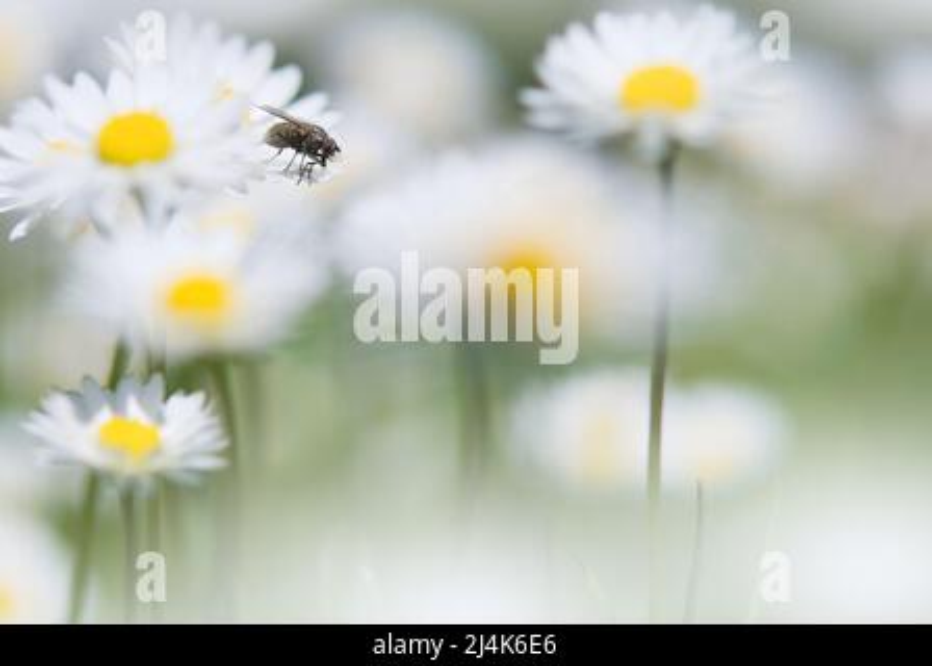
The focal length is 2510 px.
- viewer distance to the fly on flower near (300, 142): 22.6 cm
